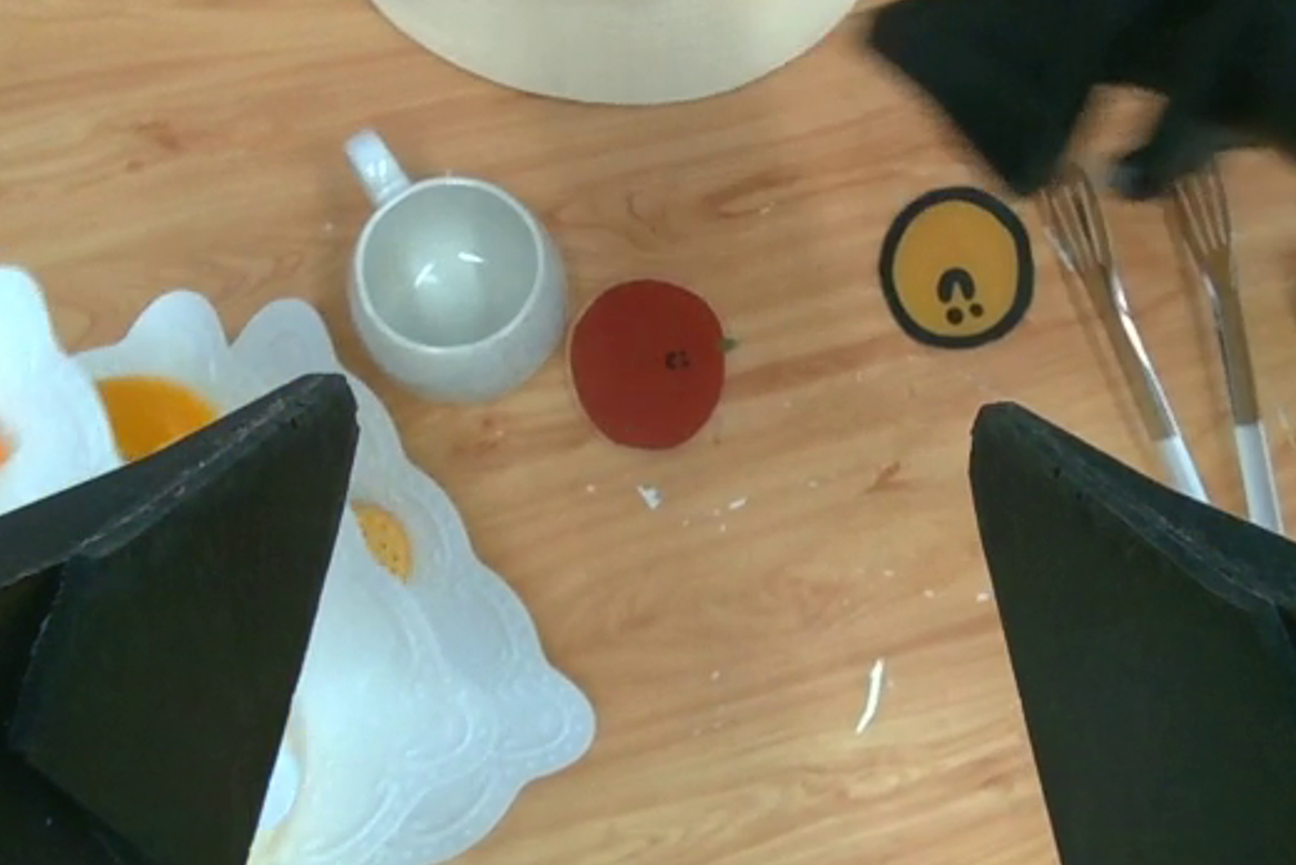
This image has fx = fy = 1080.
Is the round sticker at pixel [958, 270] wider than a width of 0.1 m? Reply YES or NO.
NO

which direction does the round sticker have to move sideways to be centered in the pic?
left

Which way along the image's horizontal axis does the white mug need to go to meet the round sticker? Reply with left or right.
right

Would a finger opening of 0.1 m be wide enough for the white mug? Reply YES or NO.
YES

